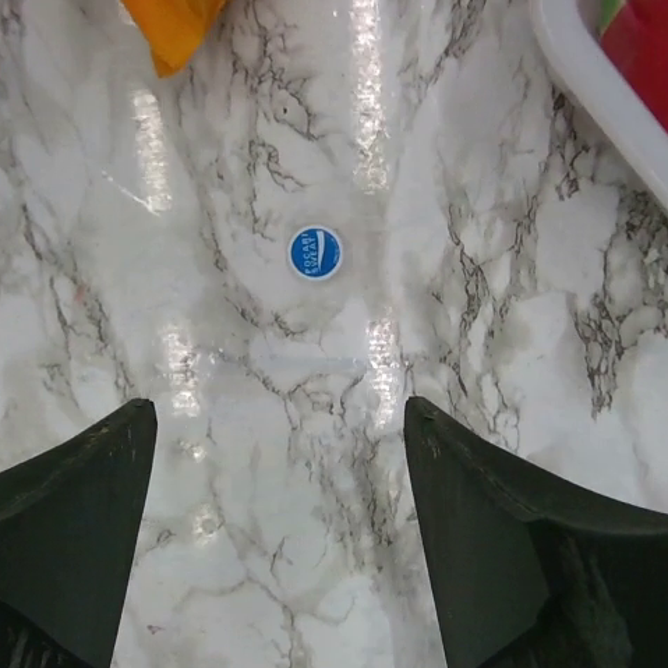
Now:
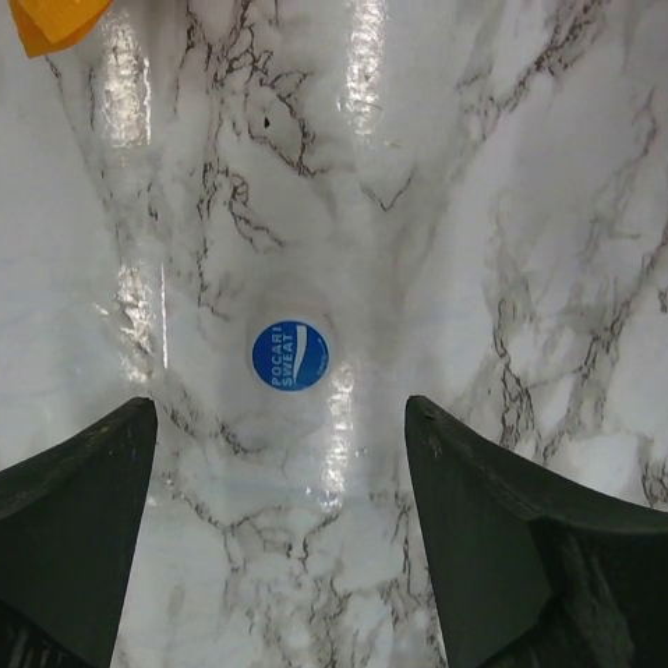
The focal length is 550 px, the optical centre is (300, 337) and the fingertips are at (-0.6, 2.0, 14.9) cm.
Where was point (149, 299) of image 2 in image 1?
[221, 233]
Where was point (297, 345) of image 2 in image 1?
[318, 244]
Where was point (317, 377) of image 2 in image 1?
[334, 264]
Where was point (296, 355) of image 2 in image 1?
[319, 251]
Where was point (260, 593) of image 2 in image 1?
[314, 446]
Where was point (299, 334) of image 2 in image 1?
[318, 236]
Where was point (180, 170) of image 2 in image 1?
[235, 147]
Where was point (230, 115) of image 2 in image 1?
[262, 109]
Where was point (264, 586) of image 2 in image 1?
[316, 440]
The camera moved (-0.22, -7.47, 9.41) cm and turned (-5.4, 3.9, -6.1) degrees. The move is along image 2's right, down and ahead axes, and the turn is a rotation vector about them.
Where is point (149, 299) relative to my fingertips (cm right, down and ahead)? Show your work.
Match in image 1: (221, 233)
Lens distortion: small
Corrected for the turn = (221, 233) rotated by (5.4, -3.9, 6.1) degrees = (195, 166)
Disparity in y = 166 - 299 = -133 px
Pixels from centre = 166 - 337 = -171 px
Depth = (focal length · move down - pixels from centre · move ahead) / disparity = (550 · (-7.47) - (-171) · 9.41) / (-133) = (-4108.5 - (-1609.11)) / (-133) = -2499.39 / (-133) = 18.8 cm
Right of the camera = (x - centre x) · depth / focal length = (149 - 300) · 18.8 / 550 = -5.2 cm
Down from the camera = (y - centre y) · depth / focal length = (299 - 337) · 18.8 / 550 = -1.3 cm
From the fingertips = (right, down, depth) - fingertips = (-5.2, -1.3, 18.8) - (-0.6, 2.0, 14.9) = (-4.6, -3.3, 3.9) cm
Would the fingertips close on that exact spot? no
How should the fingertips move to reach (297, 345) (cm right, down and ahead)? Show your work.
Match in image 1: (318, 244)
Lens distortion: small
Corrected for the turn = (318, 244) rotated by (5.4, -3.9, 6.1) degrees = (293, 190)
Disparity in y = 190 - 345 = -155 px
Pixels from centre = 190 - 337 = -147 px
Depth = (focal length · move down - pixels from centre · move ahead) / disparity = (550 · (-7.47) - (-147) · 9.41) / (-155) = (-4108.5 - (-1383.27)) / (-155) = -2725.23 / (-155) = 17.6 cm
Right of the camera = (x - centre x) · depth / focal length = (297 - 300) · 17.6 / 550 = -0.1 cm
Down from the camera = (y - centre y) · depth / focal length = (345 - 337) · 17.6 / 550 = 0.3 cm
From the fingertips = (right, down, depth) - fingertips = (-0.1, 0.3, 17.6) - (-0.6, 2.0, 14.9) = (0.5, -1.7, 2.7) cm
Would the fingertips close on that exact spot? no
